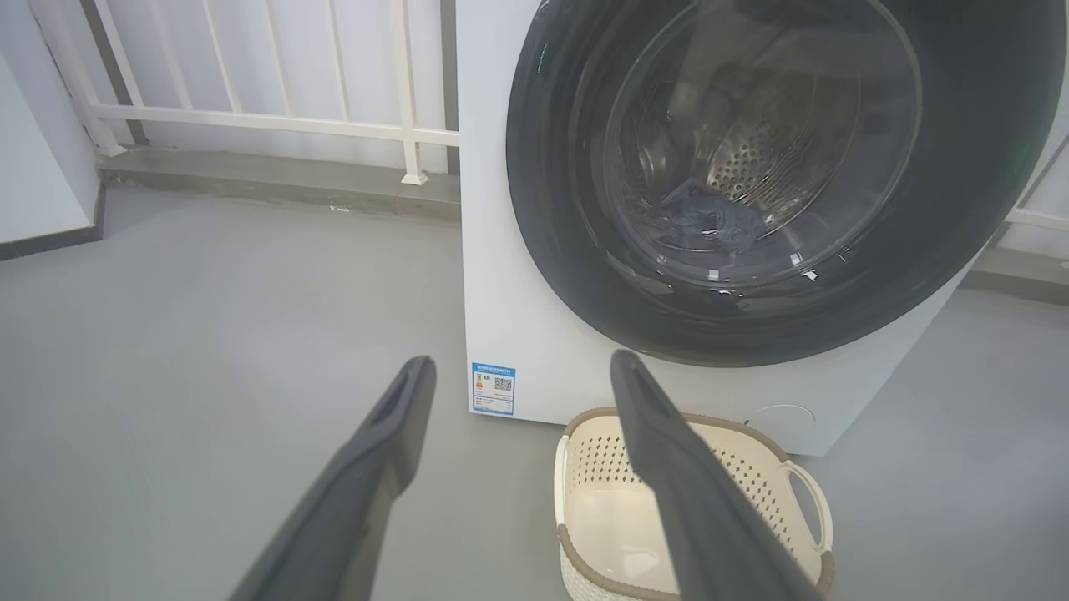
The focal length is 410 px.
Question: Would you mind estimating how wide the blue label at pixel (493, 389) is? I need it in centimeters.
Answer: About 6.6 centimeters across.

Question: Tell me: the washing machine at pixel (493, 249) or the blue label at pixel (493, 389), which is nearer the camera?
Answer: The washing machine is nearer.

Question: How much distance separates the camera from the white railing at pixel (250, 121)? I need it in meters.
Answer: The depth is 1.247 meters.

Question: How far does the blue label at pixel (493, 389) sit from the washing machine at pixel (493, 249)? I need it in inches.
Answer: approx 9.6 inches

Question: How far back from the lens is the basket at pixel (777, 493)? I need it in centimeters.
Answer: I'd estimate 50.4 centimeters.

